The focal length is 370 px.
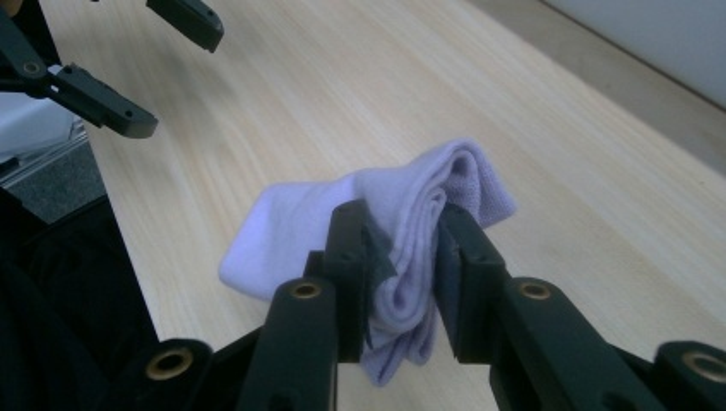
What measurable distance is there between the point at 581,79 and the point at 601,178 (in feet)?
0.198

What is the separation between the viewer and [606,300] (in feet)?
0.484

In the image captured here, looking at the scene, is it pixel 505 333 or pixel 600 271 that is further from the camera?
pixel 600 271

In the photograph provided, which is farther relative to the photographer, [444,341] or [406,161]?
[406,161]

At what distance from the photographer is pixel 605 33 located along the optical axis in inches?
7.76

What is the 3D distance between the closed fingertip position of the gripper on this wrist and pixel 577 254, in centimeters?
9.5

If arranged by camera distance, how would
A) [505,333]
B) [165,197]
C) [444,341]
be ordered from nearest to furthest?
[505,333]
[444,341]
[165,197]

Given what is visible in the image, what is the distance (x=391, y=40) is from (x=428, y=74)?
0.037 metres

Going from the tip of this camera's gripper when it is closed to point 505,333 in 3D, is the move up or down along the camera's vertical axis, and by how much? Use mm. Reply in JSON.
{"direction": "down", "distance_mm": 17}

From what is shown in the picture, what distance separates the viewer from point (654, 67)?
7.42 inches

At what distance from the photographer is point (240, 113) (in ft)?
0.713

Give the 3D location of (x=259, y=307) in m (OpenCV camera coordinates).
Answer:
(-0.046, 0.045, 0.165)

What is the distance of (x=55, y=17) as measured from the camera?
28.4 cm

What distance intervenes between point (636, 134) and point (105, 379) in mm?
340

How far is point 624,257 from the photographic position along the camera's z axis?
6.05 inches

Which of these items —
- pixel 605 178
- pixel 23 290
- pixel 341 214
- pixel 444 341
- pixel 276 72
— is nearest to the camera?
pixel 341 214

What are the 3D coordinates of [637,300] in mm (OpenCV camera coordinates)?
(109, 38, 146)

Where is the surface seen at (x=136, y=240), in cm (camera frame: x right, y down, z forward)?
(-11.5, 1.8, 18.8)

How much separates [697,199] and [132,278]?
0.347 meters

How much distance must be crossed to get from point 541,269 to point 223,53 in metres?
0.226

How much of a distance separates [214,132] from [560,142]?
0.185 m

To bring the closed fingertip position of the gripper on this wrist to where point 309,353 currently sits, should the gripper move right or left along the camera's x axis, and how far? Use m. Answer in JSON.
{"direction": "left", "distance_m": 0.016}

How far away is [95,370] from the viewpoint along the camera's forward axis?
24.3 centimetres

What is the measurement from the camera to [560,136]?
0.183 m

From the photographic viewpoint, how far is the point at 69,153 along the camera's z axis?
898mm

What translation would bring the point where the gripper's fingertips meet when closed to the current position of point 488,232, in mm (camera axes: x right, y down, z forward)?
(48, 5, 54)

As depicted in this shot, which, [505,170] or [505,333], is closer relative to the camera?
[505,333]
